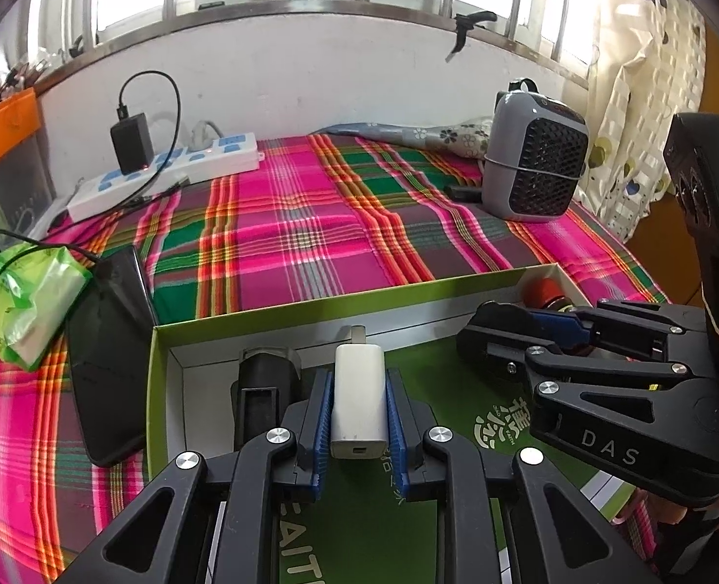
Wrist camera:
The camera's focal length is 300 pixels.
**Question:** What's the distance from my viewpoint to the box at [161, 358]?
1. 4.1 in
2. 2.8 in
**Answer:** 1. 4.1 in

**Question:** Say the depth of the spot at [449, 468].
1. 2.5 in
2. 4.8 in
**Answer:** 1. 2.5 in

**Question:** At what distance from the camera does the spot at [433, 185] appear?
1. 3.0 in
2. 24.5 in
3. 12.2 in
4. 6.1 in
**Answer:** 3. 12.2 in

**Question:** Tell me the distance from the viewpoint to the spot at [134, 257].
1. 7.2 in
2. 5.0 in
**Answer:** 1. 7.2 in

